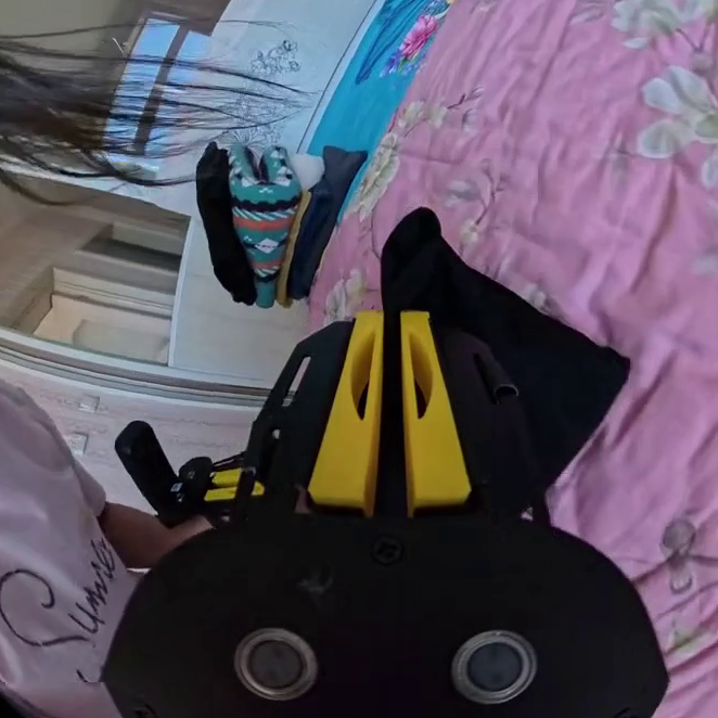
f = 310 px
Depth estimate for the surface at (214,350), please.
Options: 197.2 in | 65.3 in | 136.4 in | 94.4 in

65.3 in

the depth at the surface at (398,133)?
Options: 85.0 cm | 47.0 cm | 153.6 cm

47.0 cm

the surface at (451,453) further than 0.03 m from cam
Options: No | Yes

Yes

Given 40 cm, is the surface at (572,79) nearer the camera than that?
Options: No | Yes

Yes

